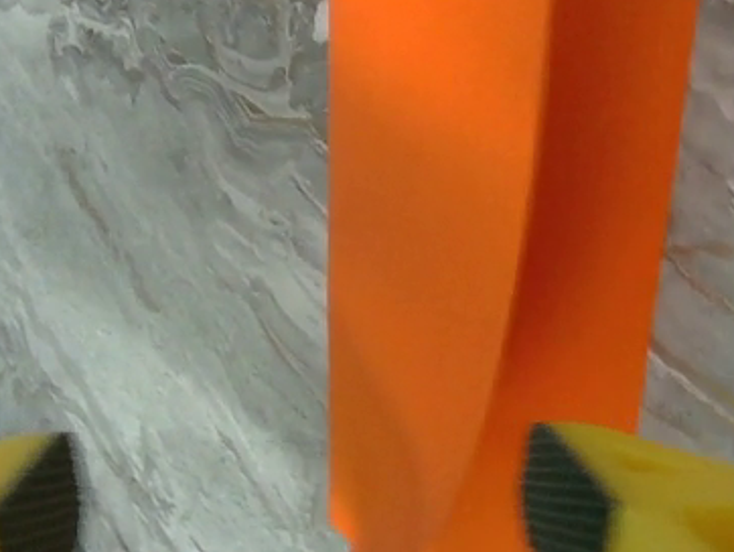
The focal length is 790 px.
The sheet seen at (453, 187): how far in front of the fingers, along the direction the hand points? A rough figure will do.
Approximately 9 centimeters
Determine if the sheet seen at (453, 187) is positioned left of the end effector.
No
